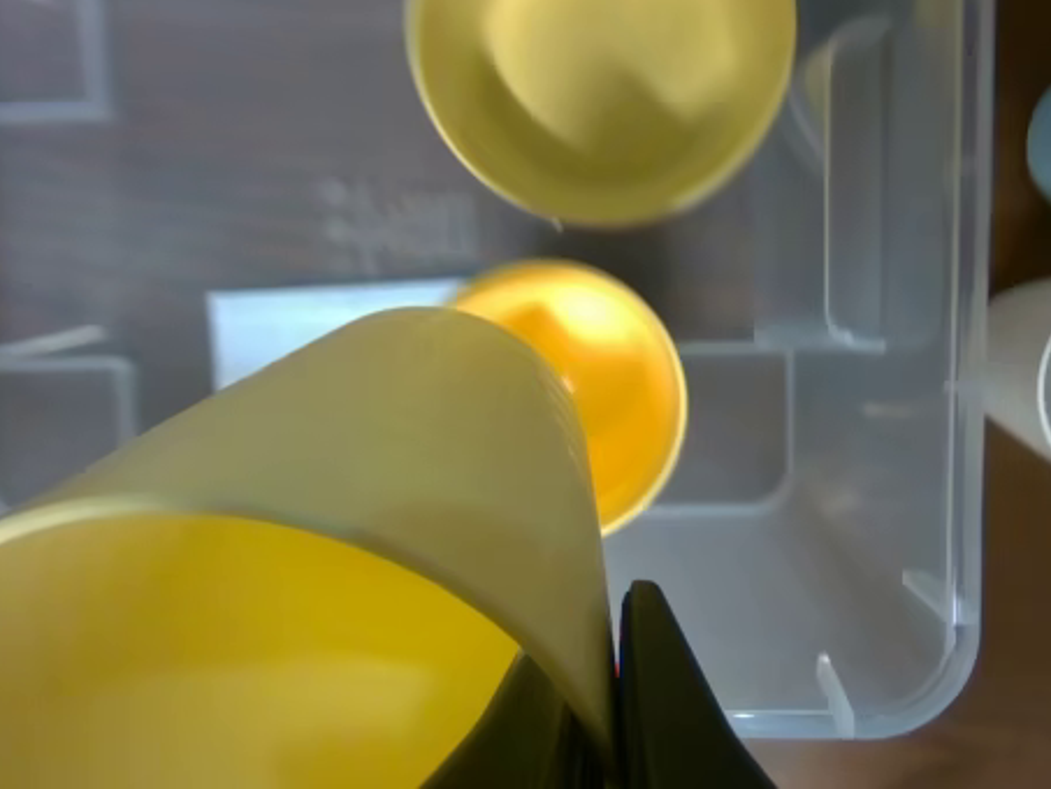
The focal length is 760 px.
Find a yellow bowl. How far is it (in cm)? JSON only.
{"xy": [602, 59], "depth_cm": 28.1}
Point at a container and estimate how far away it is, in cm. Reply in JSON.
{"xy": [263, 175], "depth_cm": 30.5}
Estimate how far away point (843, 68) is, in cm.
21.1
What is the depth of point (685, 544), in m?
0.318
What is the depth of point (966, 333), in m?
0.175
